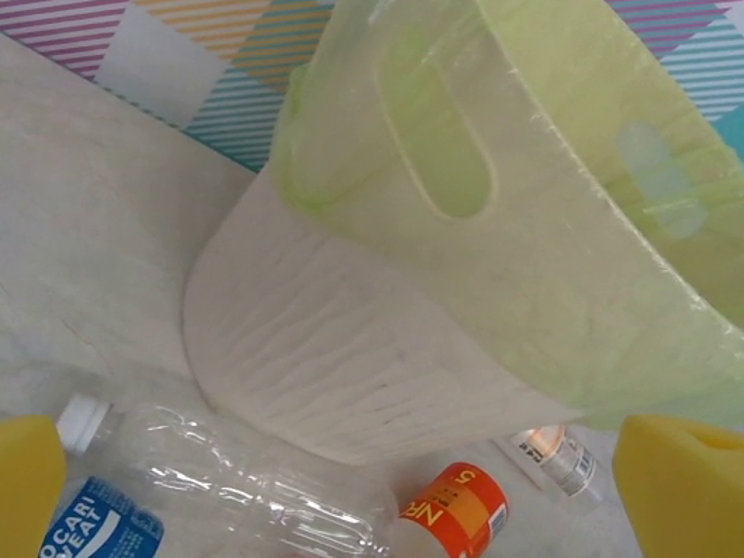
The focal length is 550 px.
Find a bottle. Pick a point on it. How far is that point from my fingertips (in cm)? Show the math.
Where the fingertips would meet: at (338, 445), depth ≈ 9.3 cm
Bottle: at (546, 453), depth ≈ 49.6 cm
Ahead = object depth - fingertip depth = 49.6 - 9.3 = 40.3 cm
Right of the fingertips ≈ 19.1 cm
Down from the fingertips ≈ 16.1 cm
Total distance = sqrt(ahead^2 + right^2 + down^2) = sqrt(40.3^2 + 19.1^2 + 16.1^2) = 47.4 cm
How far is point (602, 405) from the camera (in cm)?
23.7
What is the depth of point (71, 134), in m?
0.42
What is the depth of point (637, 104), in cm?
37.7
